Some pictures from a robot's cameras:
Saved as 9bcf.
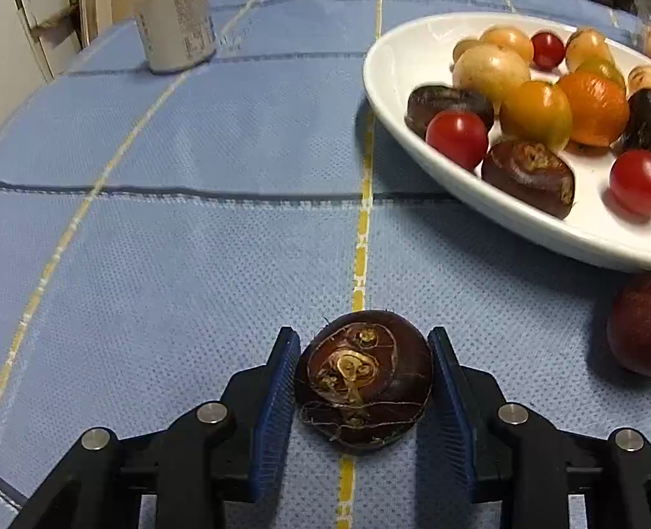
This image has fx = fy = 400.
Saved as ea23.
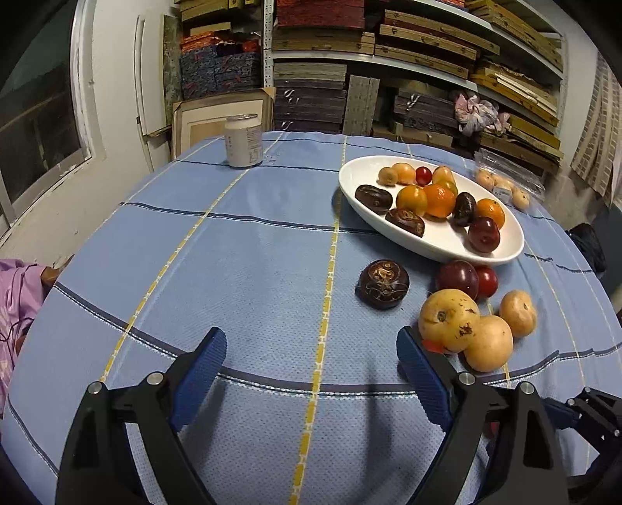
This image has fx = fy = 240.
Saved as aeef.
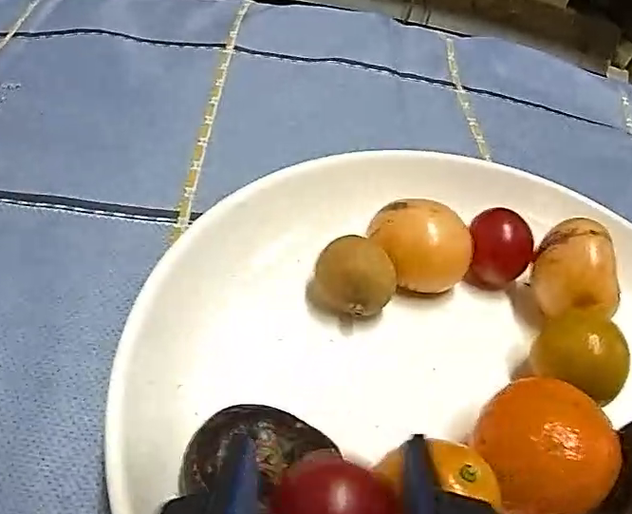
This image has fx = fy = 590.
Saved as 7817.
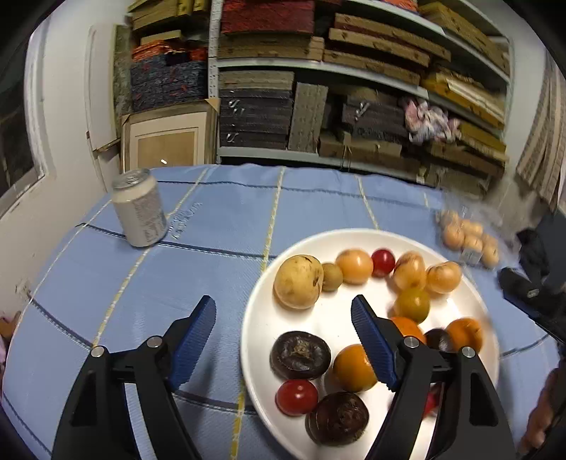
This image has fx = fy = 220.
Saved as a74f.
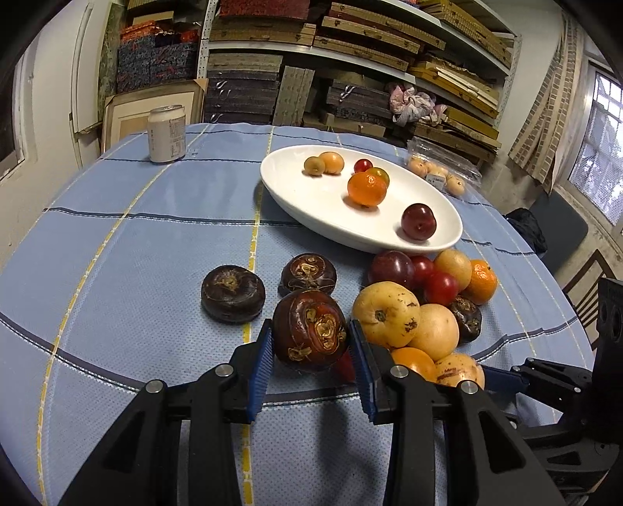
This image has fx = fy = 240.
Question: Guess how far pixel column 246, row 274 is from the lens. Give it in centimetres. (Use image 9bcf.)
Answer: 16.2

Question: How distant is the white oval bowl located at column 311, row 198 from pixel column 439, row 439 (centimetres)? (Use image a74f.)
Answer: 26.6

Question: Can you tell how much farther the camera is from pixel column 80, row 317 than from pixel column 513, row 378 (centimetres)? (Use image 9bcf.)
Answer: 3.1

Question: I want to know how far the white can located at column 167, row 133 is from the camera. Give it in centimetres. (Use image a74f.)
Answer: 27.2

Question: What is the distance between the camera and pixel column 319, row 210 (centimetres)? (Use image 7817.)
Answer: 33.6

